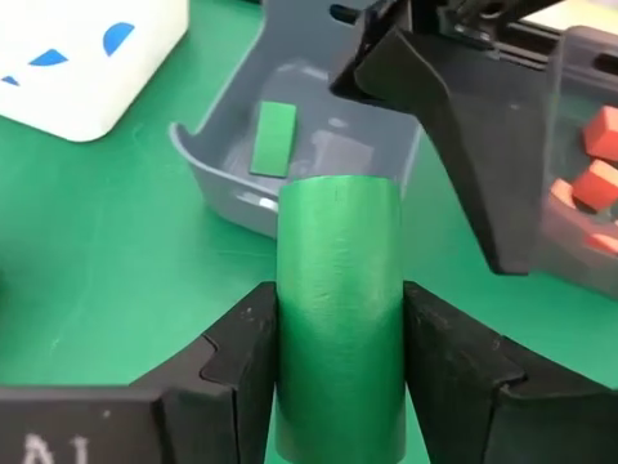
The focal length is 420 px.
toward the green cylinder, the camera-relative depth direction for the flat green block located at <274, 138>: closer
The flat green block located at <274, 138> is the target; the vertical direction the green cylinder needs to travel in the image is up.
